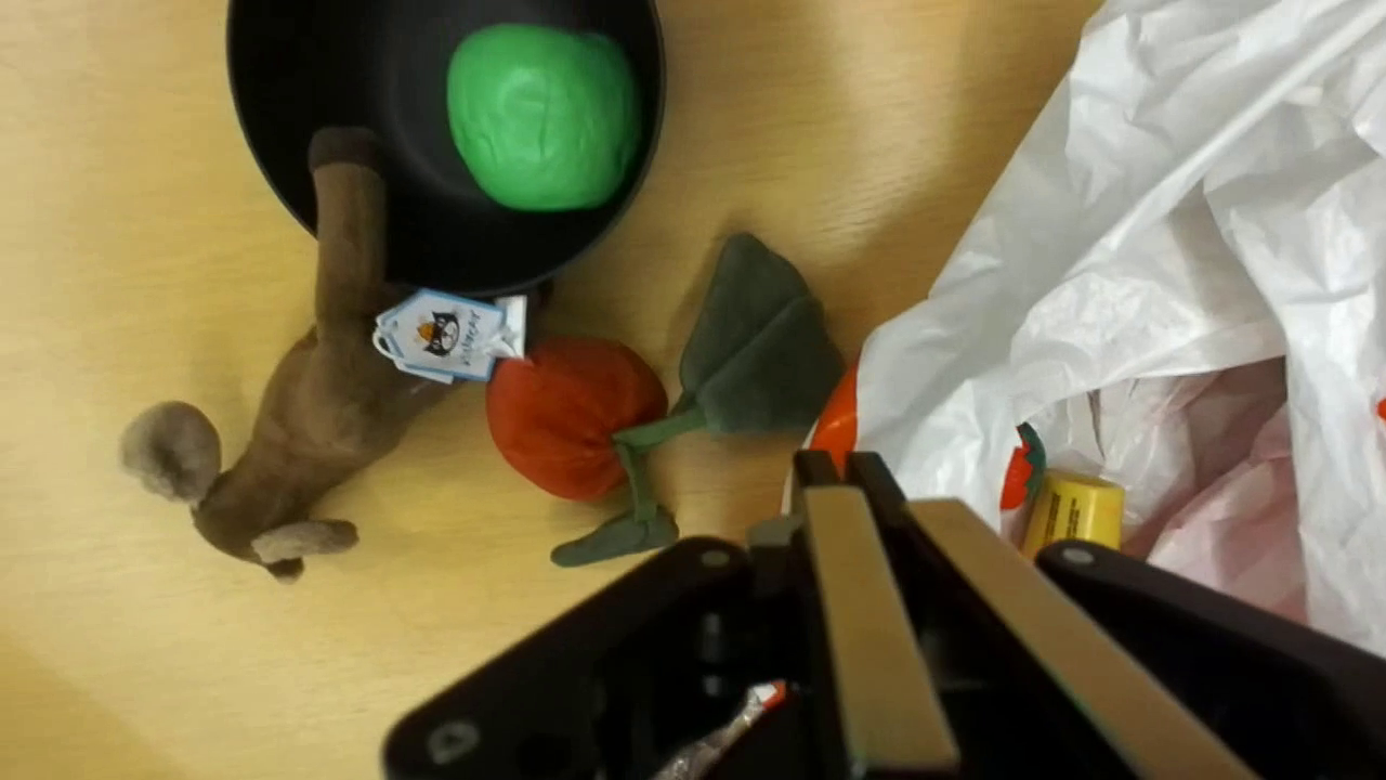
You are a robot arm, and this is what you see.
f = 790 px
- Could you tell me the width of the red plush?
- About 5.9cm
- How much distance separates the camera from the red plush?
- About 34.7cm
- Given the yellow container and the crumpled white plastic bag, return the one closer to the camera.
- The crumpled white plastic bag
